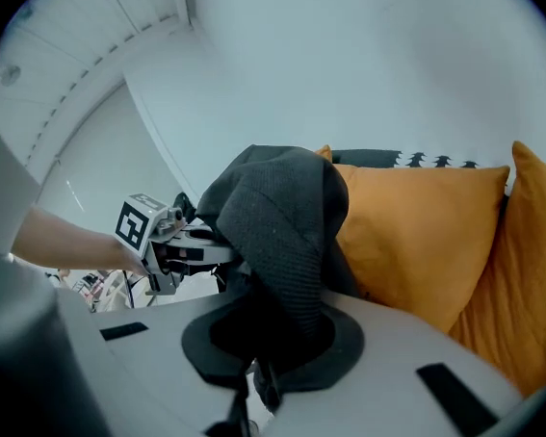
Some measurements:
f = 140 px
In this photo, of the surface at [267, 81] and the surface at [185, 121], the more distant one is the surface at [185, 121].
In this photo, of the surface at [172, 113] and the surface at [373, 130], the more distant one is the surface at [172, 113].
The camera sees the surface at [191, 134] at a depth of 154 centimeters.
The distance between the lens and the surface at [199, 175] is 177 centimeters.
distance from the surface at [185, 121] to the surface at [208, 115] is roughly 31 centimeters
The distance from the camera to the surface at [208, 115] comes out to 149 centimeters.
